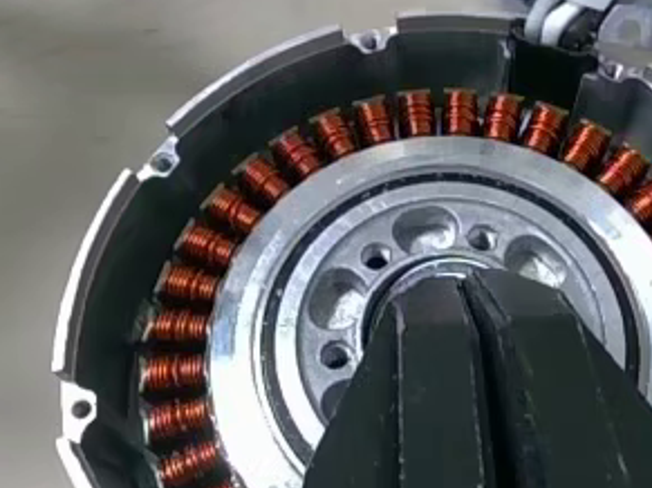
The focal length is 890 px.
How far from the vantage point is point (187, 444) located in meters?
0.107

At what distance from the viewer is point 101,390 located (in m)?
0.111

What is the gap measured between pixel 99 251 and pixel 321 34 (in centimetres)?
4.0

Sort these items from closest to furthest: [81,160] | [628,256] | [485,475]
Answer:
[485,475]
[628,256]
[81,160]

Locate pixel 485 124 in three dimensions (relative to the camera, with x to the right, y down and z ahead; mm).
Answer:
(22, -16, 117)

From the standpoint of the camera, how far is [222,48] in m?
0.161

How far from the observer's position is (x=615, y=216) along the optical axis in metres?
0.106

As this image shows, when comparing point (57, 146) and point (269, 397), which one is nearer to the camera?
point (269, 397)

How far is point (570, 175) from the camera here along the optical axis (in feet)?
0.357

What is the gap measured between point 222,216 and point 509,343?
0.048 m

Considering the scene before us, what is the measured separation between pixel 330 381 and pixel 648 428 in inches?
1.70

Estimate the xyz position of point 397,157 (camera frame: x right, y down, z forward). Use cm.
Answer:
(0.9, -1.1, 11.2)

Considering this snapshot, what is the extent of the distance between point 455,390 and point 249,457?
38 millimetres

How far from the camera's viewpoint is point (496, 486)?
70 millimetres

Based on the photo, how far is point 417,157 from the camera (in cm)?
11.2

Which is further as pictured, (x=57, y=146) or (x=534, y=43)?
(x=57, y=146)

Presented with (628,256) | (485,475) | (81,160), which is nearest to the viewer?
(485,475)

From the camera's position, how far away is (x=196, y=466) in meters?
0.105

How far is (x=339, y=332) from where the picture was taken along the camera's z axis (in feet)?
0.349

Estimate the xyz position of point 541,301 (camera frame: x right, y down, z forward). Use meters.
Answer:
(0.023, 0.006, 0.092)

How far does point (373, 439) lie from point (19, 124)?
11.3 cm

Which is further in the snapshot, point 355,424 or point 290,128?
point 290,128
